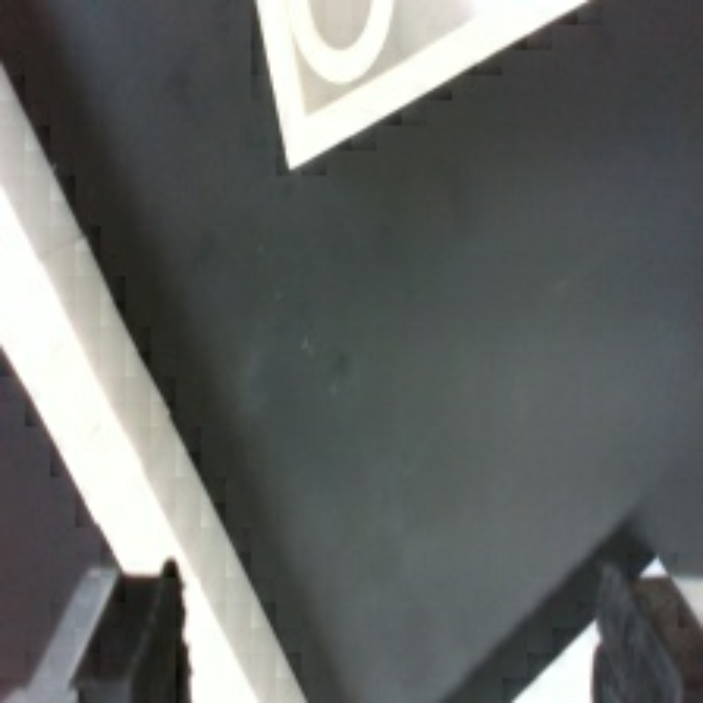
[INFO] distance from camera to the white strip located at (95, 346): 0.174 m.
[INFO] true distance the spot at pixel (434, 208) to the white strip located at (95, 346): 0.126 m.
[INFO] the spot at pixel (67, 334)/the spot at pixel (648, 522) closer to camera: The spot at pixel (67, 334).
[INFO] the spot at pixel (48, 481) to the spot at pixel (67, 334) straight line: 0.060 m.
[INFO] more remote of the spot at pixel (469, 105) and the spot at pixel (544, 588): The spot at pixel (544, 588).
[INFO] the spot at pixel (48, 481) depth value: 0.207 m.
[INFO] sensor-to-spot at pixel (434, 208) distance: 0.191 m.
